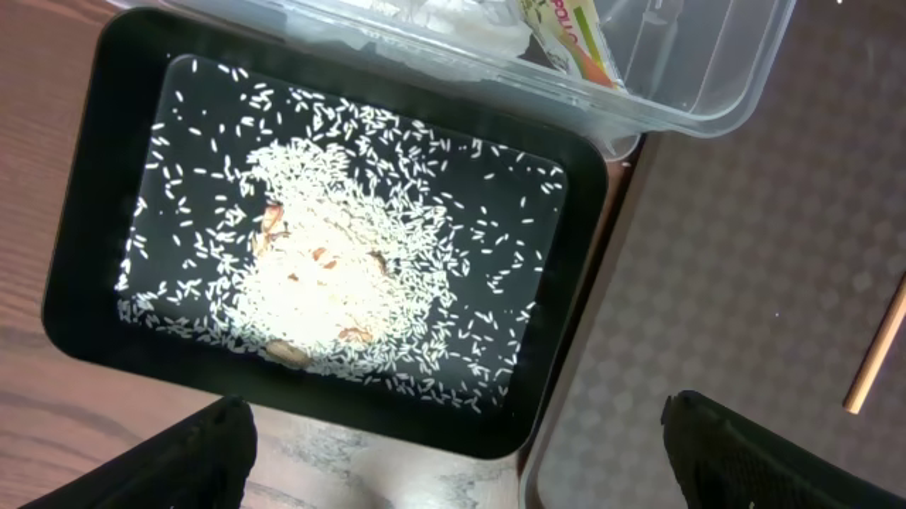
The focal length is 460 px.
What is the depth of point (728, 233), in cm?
29.3
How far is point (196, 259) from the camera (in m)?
0.279
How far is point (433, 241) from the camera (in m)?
0.284
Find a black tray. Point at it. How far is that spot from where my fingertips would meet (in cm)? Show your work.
Where the fingertips would meet: pixel (451, 418), depth ≈ 9.5 cm
Black tray: pixel (149, 36), depth ≈ 24.3 cm
Forward = object depth - fingertip depth = 24.3 - 9.5 = 14.8 cm
Right of the fingertips ≈ -16.3 cm
Down from the fingertips ≈ -15.1 cm
Total distance = √(forward² + right² + down²) = √(14.8² + (-16.3)² + (-15.1)²) = 26.7 cm
